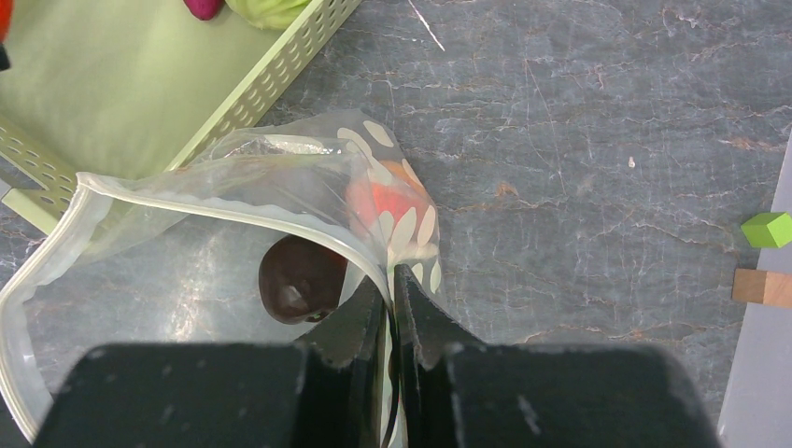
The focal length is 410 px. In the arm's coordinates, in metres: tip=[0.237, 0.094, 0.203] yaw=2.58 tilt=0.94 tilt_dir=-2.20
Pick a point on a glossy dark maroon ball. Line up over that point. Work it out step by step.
Glossy dark maroon ball: pixel (301, 270)
Going straight down, the gripper lands at: (370, 256)
Gap right in the image ≈ -0.048 m
Gap up in the image ≈ -0.007 m
Image right, in the arm's axes = (cos(yaw), sin(yaw)) = (cos(2.58), sin(2.58)) = (-0.846, 0.533)
Image up, in the arm's axes = (-sin(yaw), cos(yaw)) = (-0.533, -0.846)
Move = gap right × image right + gap up × image up = -0.048 × (-0.846, 0.533) + (-0.007) × (-0.533, -0.846) = (0.044, -0.020) m
Goal = tip + move = (0.237, 0.094) + (0.044, -0.020) = (0.281, 0.074) m
Distance to move = √(0.044² + (-0.020)²) = 0.048 m
Lined up to begin with (within 0.02 m)? 0.048 ≥ 0.02, so no
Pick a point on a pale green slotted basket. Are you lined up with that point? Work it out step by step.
Pale green slotted basket: pixel (135, 79)
Going straight down, the gripper lands at: (370, 256)
Gap right in the image ≈ -0.192 m
Gap up in the image ≈ 0.144 m
Image right, in the arm's axes = (cos(yaw), sin(yaw)) = (cos(2.58), sin(2.58)) = (-0.846, 0.533)
Image up, in the arm's axes = (-sin(yaw), cos(yaw)) = (-0.533, -0.846)
Move = gap right × image right + gap up × image up = -0.192 × (-0.846, 0.533) + 0.144 × (-0.533, -0.846) = (0.086, -0.224) m
Goal = tip + move = (0.237, 0.094) + (0.086, -0.224) = (0.323, -0.130) m
Distance to move = √(0.086² + (-0.224)²) = 0.240 m
Lined up (within 0.02 m)? 0.240 ≥ 0.02, so no
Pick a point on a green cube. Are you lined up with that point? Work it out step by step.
Green cube: pixel (768, 228)
Going straight down, the gripper lands at: (370, 256)
Gap right in the image ≈ 0.351 m
Gap up in the image ≈ 0.026 m
Image right, in the arm's axes = (cos(yaw), sin(yaw)) = (cos(2.58), sin(2.58)) = (-0.846, 0.533)
Image up, in the arm's axes = (-sin(yaw), cos(yaw)) = (-0.533, -0.846)
Move = gap right × image right + gap up × image up = 0.351 × (-0.846, 0.533) + 0.026 × (-0.533, -0.846) = (-0.311, 0.165) m
Goal = tip + move = (0.237, 0.094) + (-0.311, 0.165) = (-0.074, 0.259) m
Distance to move = √((-0.311)² + 0.165²) = 0.352 m
Lined up (within 0.02 m)? 0.352 ≥ 0.02, so no
